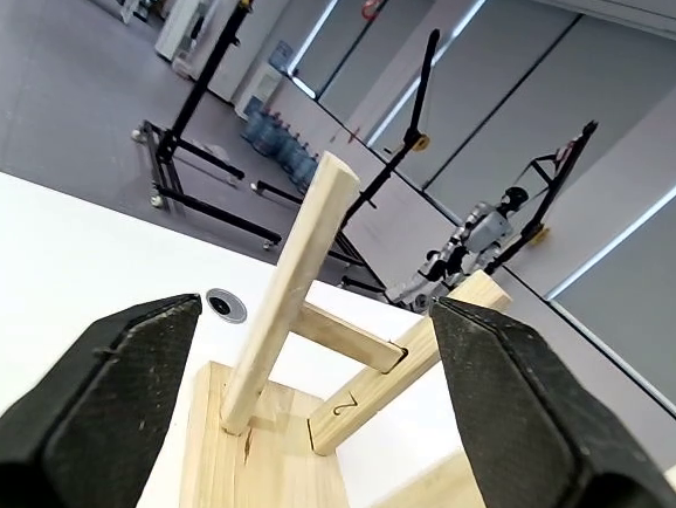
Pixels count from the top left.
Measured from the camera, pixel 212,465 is 9.3 inches away.
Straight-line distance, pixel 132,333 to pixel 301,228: 5.9 inches.
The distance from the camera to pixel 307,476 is 11.3 inches.
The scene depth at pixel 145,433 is 2.8 inches.
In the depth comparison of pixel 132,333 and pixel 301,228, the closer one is pixel 132,333.
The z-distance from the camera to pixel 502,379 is 2.6 inches.
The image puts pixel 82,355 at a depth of 2.4 inches.
